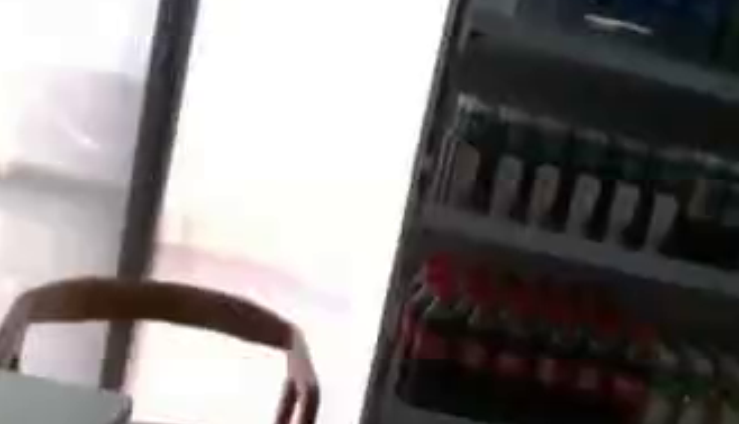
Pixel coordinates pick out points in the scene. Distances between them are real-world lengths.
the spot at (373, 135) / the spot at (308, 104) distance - 0.2 m.
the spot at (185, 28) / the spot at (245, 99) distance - 0.2 m.
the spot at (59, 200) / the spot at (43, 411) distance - 1.2 m.
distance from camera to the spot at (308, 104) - 1.9 m.
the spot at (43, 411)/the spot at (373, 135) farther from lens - The spot at (373, 135).
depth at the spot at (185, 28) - 1.9 m.
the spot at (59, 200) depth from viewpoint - 1.9 m.
